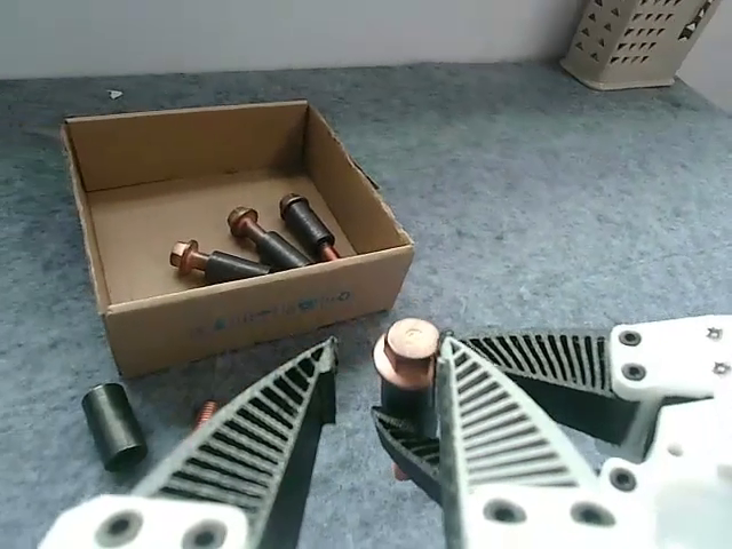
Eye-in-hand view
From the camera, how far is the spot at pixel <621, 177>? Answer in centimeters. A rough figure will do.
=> 47
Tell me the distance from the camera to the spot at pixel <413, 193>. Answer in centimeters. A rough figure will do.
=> 39
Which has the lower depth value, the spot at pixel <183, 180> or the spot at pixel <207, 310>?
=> spot at pixel <207, 310>
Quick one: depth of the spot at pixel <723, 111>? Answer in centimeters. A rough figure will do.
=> 62
